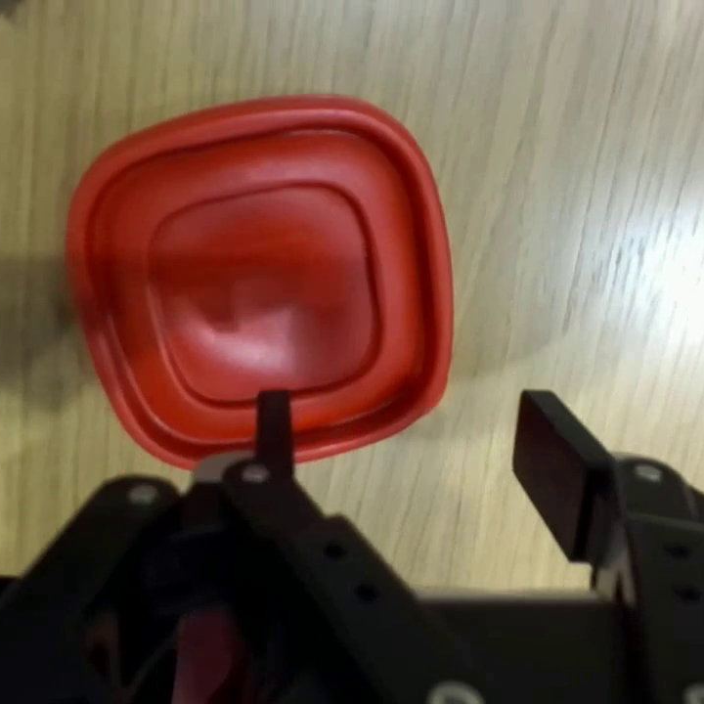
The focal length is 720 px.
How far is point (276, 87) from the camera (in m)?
0.21
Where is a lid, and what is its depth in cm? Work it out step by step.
Position in the image: (267, 284)
Opposite edges: (80, 319), (449, 248)
Size in pixels = √((449 − 80)² + (319 − 248)²) = 376 px
Actual size ≈ 11.0 cm
Distance from the camera = focal length × actual size / size in pixels = 720 × 11.0 / 376 = 21.1 cm
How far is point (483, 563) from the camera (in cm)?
27.2
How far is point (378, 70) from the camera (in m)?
0.21
